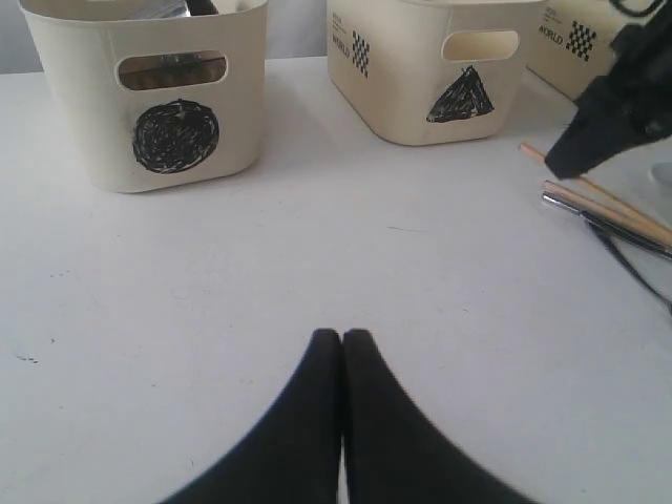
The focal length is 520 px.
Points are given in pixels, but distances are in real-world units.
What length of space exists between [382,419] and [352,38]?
494 mm

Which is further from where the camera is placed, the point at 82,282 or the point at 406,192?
the point at 406,192

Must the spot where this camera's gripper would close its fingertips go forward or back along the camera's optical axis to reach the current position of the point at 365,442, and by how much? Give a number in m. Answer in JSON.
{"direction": "back", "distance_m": 0.046}

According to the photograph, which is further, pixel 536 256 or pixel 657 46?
pixel 536 256

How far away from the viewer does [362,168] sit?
1.612ft

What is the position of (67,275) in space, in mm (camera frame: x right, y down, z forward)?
(-176, 31, 345)

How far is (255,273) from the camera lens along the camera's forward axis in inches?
14.19

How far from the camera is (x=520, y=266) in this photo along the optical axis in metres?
0.389

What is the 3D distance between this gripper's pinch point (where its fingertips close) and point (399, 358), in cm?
19.8

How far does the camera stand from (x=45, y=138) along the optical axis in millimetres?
496

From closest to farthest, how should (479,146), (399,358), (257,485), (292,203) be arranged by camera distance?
(257,485)
(399,358)
(292,203)
(479,146)

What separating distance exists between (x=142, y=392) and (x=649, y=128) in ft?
1.077

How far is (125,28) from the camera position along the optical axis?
332 millimetres

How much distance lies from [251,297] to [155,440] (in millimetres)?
108

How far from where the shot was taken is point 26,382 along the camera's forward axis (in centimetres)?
27.6

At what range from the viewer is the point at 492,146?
0.545 m

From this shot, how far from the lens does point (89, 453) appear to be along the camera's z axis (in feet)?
0.811

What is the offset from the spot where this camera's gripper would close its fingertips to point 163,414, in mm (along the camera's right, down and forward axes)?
(-89, 63, 147)

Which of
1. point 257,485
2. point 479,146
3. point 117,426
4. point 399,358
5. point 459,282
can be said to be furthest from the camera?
point 479,146

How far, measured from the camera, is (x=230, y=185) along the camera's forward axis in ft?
1.482

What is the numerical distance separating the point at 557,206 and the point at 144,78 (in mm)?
359

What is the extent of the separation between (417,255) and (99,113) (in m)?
0.251

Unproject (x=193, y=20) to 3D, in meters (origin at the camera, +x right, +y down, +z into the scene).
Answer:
(-0.094, -0.140, 0.351)

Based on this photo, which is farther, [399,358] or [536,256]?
[536,256]

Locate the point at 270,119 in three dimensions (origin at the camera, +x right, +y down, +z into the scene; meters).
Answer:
(-0.070, -0.120, 0.565)

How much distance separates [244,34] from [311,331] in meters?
0.215

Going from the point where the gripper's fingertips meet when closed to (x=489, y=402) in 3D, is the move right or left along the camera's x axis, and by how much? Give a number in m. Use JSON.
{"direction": "right", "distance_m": 0.085}
